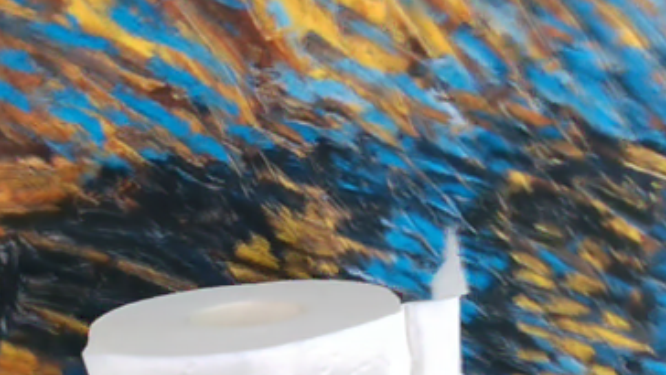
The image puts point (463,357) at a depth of 38.1 cm.
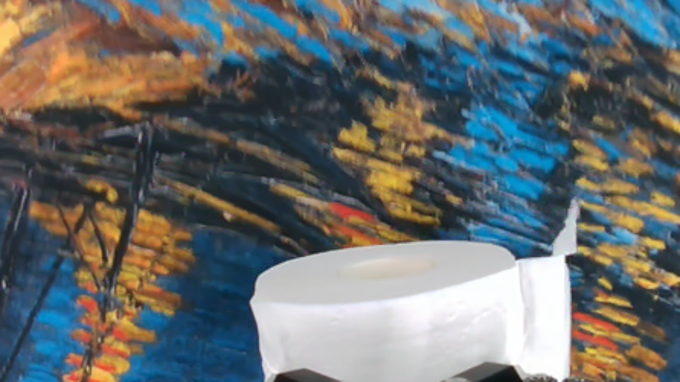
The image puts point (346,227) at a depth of 36.2 cm.
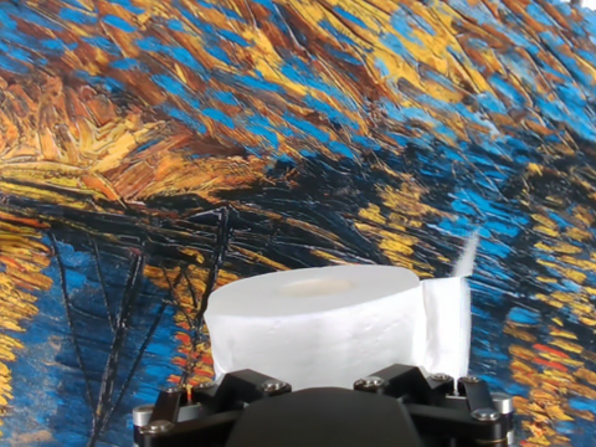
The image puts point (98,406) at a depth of 39.3 cm.
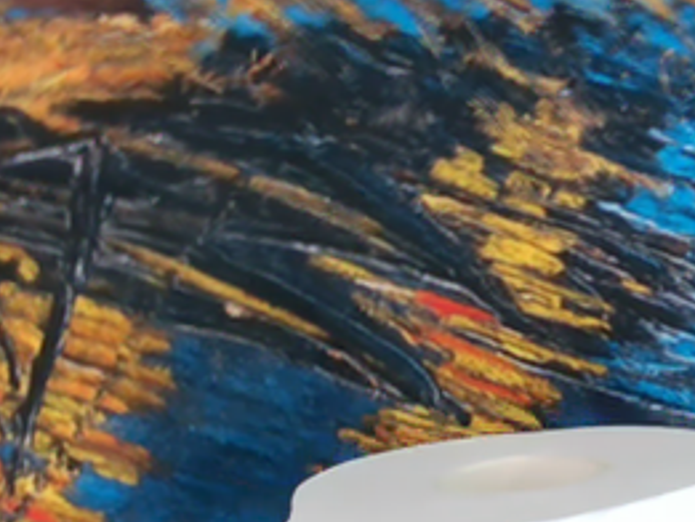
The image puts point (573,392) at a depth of 35.4 cm.
